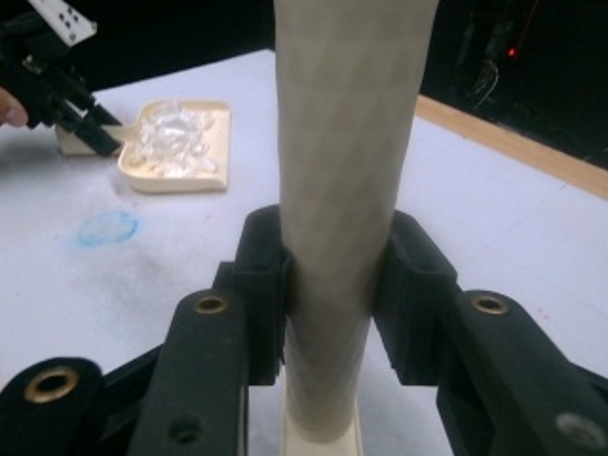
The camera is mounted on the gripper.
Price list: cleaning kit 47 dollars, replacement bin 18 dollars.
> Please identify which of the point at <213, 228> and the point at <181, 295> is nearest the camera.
The point at <181, 295>.
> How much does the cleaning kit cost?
47 dollars
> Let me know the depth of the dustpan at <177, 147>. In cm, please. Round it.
Around 41 centimetres.
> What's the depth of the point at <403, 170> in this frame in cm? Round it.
Around 43 centimetres.
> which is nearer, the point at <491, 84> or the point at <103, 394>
The point at <103, 394>.
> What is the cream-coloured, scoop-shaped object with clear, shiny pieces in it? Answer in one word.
Dustpan
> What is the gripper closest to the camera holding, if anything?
It is holding a beige, rod-shaped object with a diamond-patterned surface.
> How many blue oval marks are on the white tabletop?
One blue mark
